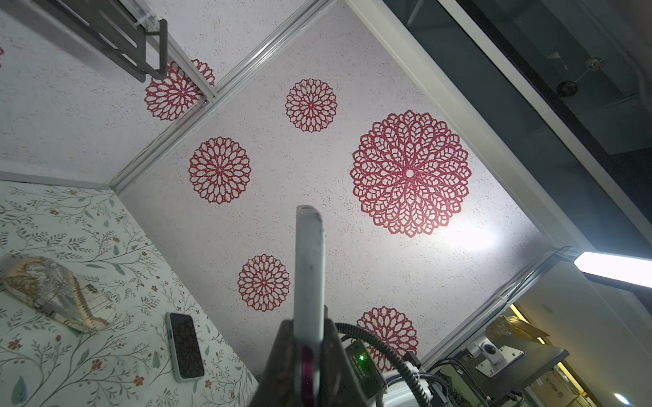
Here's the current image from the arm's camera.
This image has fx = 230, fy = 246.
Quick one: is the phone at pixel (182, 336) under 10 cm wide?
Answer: Yes.
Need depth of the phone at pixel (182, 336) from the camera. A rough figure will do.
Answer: From the lens, the phone at pixel (182, 336) is about 0.53 m away.
